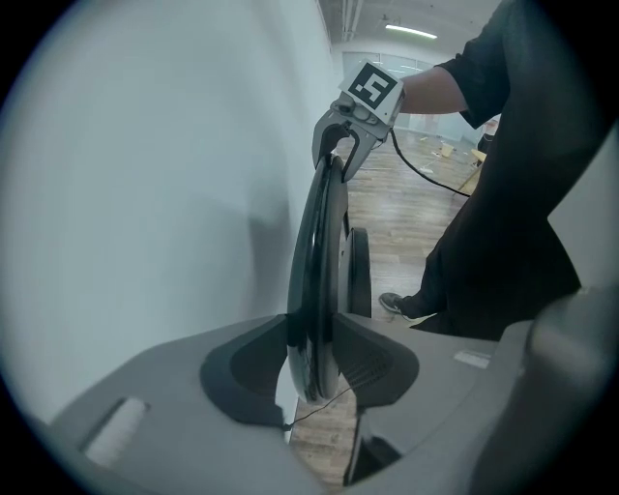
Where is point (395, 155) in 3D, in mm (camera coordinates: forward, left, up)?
(2237, -1647, 1670)

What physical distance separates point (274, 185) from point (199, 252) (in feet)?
0.707

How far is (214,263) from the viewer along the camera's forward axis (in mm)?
173

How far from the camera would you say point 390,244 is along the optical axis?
118.4cm

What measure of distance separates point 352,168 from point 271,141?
0.194m

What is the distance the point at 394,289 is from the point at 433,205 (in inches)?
49.46

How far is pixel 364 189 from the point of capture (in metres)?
1.667

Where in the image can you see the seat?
(360, 271)

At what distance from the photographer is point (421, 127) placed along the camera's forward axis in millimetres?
3106

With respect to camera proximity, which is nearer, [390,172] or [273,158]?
[273,158]

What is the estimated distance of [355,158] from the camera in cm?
21.9

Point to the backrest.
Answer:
(314,242)

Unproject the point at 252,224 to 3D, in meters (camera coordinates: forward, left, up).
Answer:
(0.246, 0.095, 0.034)

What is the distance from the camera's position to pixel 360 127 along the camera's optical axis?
0.616 ft

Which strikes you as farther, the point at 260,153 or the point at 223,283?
the point at 260,153

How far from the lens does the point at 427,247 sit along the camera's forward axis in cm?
110.8

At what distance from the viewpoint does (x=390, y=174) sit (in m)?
1.839

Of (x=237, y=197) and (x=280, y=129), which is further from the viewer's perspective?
(x=280, y=129)

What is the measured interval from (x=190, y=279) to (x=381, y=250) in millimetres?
1275
